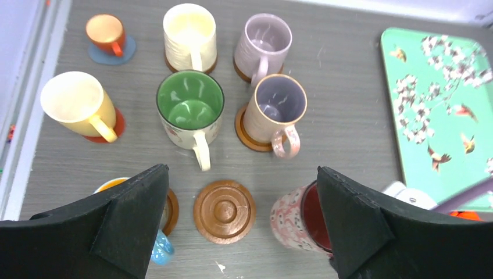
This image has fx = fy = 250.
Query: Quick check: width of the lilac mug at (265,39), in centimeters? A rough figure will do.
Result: roughly 9 cm
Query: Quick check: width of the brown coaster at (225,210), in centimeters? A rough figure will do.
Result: roughly 11 cm
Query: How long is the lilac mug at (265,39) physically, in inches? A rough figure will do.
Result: roughly 5 in
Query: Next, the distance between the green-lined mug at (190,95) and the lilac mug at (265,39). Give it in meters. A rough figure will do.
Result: roughly 0.19 m
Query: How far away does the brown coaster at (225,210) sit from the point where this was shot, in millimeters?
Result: roughly 442 mm
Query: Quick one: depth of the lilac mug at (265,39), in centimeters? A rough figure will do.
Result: roughly 50 cm
